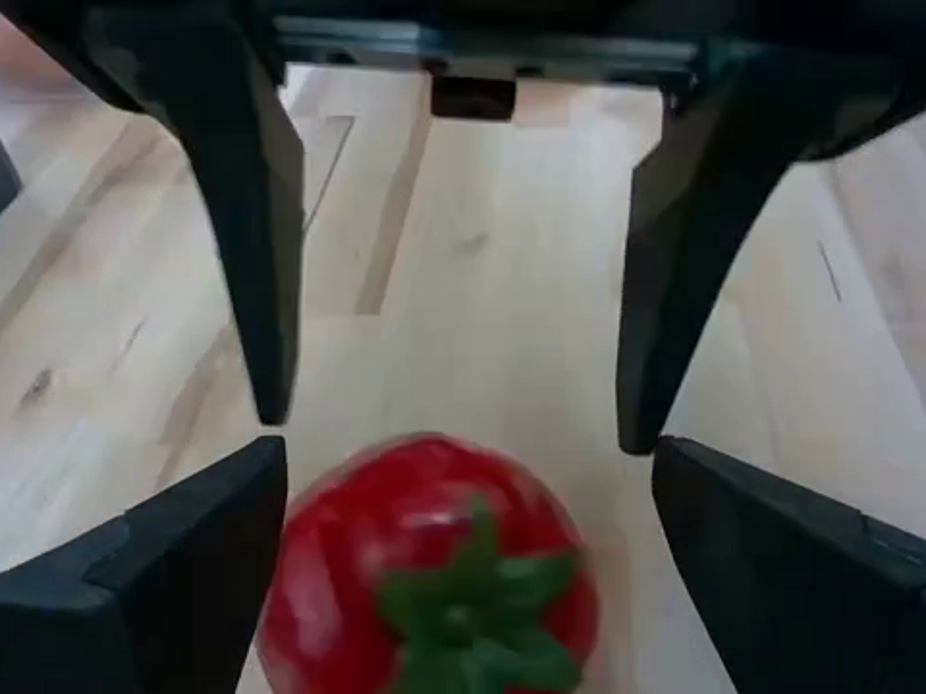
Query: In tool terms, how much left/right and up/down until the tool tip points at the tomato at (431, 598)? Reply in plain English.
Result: Shift it 0.8cm left and 1.8cm down.
